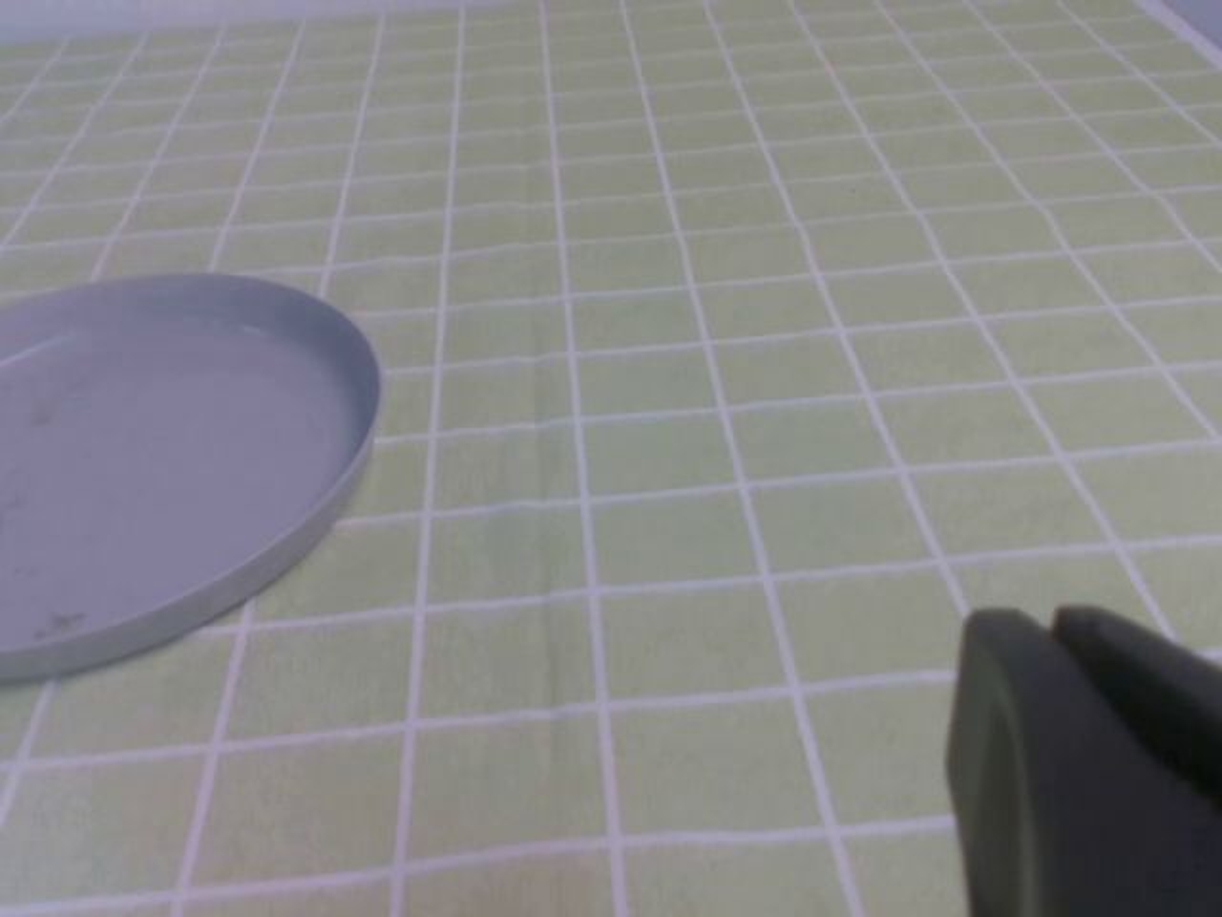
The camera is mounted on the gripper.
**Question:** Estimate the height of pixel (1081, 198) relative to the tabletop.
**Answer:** Its height is 0 centimetres.

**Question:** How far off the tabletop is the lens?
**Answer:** The camera is at 23 centimetres.

